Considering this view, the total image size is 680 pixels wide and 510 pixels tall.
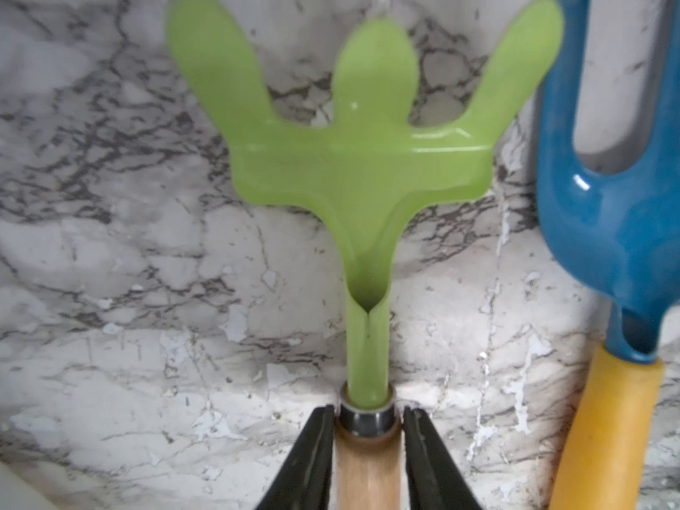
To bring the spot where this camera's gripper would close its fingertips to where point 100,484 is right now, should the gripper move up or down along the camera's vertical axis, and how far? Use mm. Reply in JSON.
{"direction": "down", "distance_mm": 34}

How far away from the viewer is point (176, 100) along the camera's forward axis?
0.081 m

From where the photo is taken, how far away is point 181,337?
0.336ft

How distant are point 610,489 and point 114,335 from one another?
0.175 meters

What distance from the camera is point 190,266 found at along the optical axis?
9.4 cm

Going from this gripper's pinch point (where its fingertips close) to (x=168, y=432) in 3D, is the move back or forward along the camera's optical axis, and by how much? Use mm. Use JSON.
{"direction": "forward", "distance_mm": 21}

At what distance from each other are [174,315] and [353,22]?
0.320ft

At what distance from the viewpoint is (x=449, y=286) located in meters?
0.094

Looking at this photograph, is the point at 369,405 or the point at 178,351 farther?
the point at 178,351

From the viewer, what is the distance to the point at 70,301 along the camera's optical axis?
0.324 ft

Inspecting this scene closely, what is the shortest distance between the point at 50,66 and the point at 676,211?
169mm

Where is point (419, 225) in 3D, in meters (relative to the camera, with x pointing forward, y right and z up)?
(0.088, 0.025, 0.009)

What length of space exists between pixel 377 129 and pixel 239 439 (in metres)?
0.117

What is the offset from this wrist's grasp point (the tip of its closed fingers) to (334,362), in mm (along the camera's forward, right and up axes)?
(11, -11, 15)

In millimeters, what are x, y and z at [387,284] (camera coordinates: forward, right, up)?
(78, 14, -8)

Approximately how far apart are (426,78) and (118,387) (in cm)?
13.8

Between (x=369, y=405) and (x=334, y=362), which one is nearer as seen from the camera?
(x=369, y=405)

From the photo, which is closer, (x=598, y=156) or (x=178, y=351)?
(x=598, y=156)

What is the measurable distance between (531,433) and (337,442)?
0.086 meters

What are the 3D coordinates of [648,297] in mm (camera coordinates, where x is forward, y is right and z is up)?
(75, 91, -12)

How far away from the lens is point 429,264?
0.092 metres

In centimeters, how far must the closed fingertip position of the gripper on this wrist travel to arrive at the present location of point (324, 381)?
2.1

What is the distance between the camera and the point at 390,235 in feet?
0.247

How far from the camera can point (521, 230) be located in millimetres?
87

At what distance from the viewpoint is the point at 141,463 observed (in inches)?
4.71
